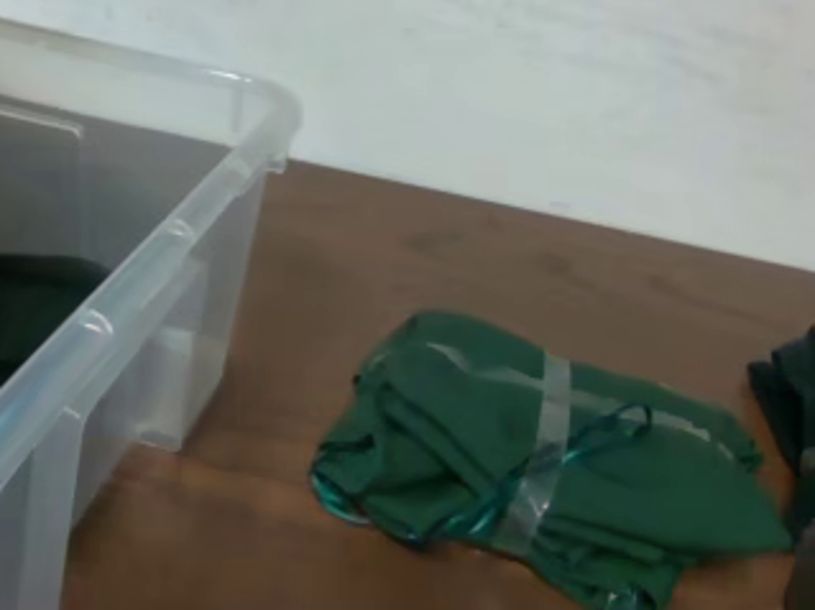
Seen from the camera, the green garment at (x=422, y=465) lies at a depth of 31.3 cm.
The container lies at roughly 36.4 cm from the camera.
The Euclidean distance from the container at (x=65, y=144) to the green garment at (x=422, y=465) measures 20.8 cm.
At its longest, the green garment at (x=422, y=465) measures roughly 16.5 cm.
